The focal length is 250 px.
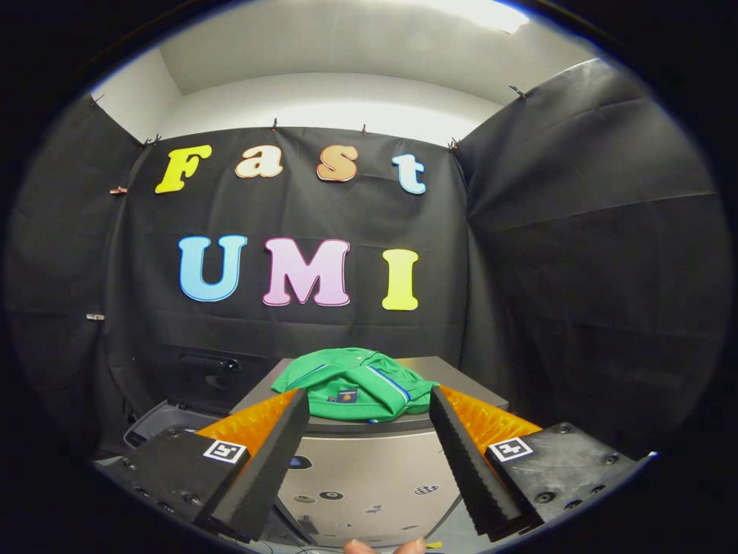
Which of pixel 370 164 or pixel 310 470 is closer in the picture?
pixel 310 470

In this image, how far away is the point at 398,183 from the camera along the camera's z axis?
1192mm

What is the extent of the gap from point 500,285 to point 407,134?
3.622ft

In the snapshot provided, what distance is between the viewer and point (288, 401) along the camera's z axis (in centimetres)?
12.5

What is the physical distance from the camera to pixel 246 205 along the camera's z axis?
99.3 centimetres

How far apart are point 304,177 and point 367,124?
57.8cm

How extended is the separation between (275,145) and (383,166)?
0.58 metres

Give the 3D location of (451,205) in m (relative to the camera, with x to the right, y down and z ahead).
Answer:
(0.415, -0.416, 1.183)

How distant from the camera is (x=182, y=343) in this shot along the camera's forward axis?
820 millimetres

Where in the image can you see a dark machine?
[162, 423]

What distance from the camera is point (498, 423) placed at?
86 mm

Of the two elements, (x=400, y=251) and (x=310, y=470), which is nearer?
(x=310, y=470)

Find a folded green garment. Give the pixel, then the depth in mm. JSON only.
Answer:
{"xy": [352, 388], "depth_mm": 321}

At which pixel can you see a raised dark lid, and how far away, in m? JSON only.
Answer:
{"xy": [208, 369], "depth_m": 0.513}

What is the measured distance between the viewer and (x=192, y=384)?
1.641 feet

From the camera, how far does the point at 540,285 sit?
756 millimetres

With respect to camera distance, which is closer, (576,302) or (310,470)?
(310,470)

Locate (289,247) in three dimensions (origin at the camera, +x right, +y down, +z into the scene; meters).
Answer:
(-0.334, -0.145, 1.017)

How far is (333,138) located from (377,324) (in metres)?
1.11

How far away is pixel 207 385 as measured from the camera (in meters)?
0.51
